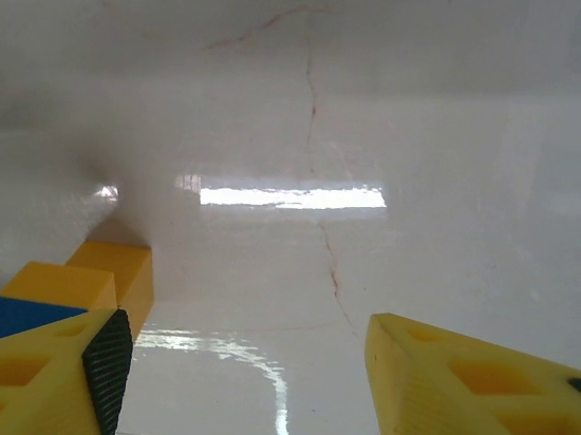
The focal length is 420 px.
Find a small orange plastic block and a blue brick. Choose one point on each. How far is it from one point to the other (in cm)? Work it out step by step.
Small orange plastic block: pixel (79, 287), depth ~ 13.3 cm
Blue brick: pixel (2, 318), depth ~ 12.0 cm
Gap in the image plane ~ 1.8 cm
Depth gap = 13.3 - 12.0 = 1.3 cm
Distance = sqrt(gap in the image plane**2 + depth gap**2) = sqrt(1.8**2 + 1.3**2) = 2.2 cm
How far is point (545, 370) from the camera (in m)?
0.07
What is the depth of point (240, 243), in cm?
17.7
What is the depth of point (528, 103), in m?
0.14
